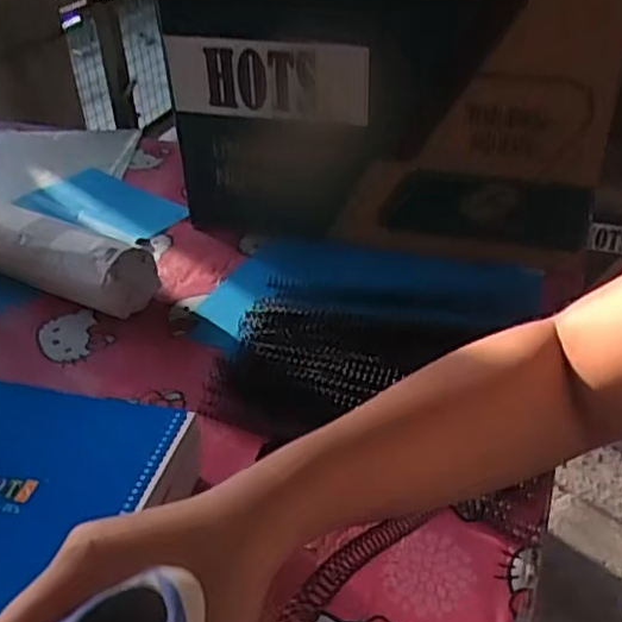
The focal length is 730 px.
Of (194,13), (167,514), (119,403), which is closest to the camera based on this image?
(167,514)

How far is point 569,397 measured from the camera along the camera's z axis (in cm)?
32.8

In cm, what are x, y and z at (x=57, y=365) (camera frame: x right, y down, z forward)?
(-24.3, 5.4, 69.3)

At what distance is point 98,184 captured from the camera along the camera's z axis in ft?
3.341

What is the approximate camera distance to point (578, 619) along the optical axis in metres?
1.324

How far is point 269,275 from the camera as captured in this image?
2.627 ft

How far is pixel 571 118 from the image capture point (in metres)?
0.700

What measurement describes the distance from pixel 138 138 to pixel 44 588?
956 mm

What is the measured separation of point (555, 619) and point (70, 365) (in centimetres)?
107.5

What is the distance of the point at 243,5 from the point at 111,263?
1.051 ft

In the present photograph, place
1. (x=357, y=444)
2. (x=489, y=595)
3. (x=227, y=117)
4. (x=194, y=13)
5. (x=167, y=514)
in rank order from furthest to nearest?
(x=194, y=13) → (x=227, y=117) → (x=489, y=595) → (x=357, y=444) → (x=167, y=514)

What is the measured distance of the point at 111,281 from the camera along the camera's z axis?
0.715 m

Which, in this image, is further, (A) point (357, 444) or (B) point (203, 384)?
(B) point (203, 384)

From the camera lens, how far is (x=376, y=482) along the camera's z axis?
306mm

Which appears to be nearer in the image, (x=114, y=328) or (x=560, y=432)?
(x=560, y=432)

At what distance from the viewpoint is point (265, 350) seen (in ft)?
2.179

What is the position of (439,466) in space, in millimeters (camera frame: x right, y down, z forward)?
(57, 69, 317)

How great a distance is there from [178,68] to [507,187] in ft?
1.191

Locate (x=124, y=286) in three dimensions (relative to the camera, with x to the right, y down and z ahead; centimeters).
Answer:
(-18.4, -2.2, 72.4)

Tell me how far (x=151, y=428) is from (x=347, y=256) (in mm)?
372

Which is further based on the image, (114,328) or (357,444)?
(114,328)

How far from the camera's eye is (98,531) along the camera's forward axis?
0.256 m

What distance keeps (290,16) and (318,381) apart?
16.32 inches
